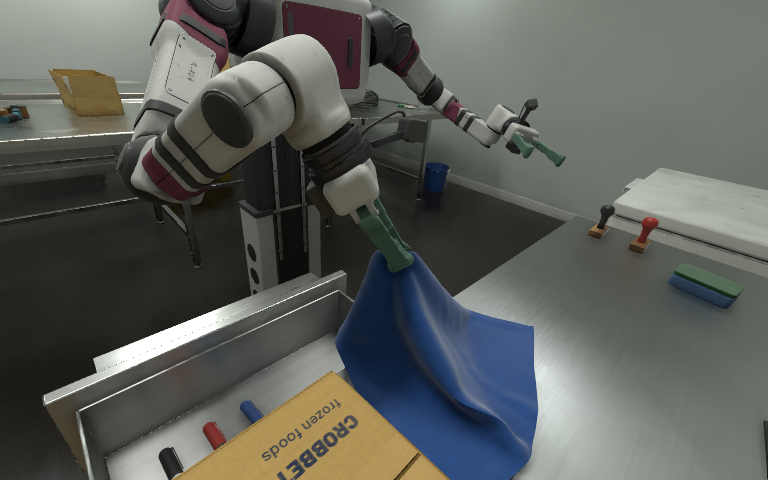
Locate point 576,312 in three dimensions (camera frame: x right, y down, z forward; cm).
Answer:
(32.6, 12.3, 57.8)

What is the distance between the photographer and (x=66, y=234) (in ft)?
7.815

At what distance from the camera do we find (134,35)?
3.255 m

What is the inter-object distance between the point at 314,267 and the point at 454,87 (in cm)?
336.0

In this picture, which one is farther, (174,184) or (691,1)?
(691,1)

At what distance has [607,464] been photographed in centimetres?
35.4

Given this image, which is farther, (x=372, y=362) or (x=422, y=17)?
(x=422, y=17)

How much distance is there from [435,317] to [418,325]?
0.057 m

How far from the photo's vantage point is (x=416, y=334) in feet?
1.265

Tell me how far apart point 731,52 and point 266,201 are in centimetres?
316.7

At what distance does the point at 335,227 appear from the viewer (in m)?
2.807

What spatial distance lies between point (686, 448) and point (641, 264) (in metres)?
0.471

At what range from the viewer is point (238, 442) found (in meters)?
0.244

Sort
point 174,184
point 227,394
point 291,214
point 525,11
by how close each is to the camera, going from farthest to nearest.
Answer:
point 525,11
point 291,214
point 227,394
point 174,184

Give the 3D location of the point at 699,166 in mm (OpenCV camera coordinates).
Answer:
(2342, -546, 2529)

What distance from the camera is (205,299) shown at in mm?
1892

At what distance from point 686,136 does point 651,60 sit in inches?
24.66

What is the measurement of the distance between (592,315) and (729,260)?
0.944 meters

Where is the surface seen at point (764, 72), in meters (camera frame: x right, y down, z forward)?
(2.443, -1.075, 2.187)

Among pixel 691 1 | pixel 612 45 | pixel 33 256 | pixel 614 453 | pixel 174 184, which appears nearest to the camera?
pixel 174 184

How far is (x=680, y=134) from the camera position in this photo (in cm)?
255.4

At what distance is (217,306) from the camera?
72.80 inches

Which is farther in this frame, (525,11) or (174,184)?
(525,11)
